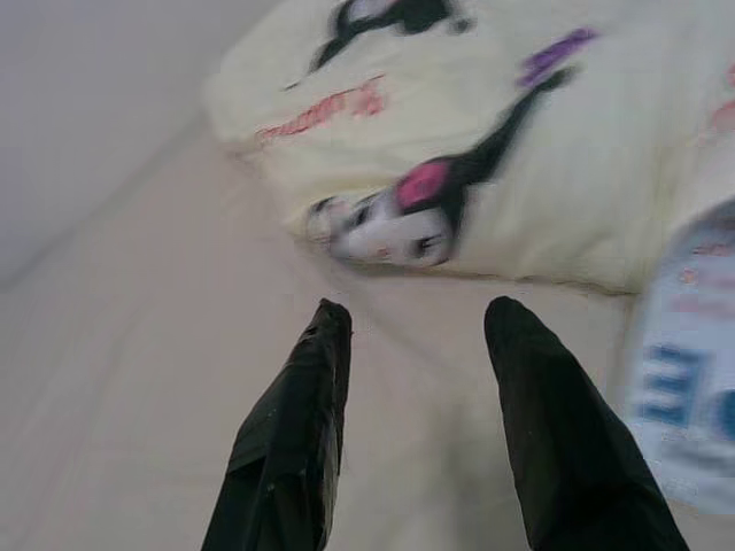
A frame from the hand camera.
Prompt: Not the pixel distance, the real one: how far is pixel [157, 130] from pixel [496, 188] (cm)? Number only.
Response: 68.9

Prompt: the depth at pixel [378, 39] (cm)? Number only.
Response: 48.3

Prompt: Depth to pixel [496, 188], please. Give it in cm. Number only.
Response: 29.3

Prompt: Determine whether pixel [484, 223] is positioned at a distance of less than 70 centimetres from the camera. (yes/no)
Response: Yes.

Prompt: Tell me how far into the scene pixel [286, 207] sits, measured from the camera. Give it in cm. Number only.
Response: 45.2

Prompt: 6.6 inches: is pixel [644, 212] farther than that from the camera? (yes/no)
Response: Yes.

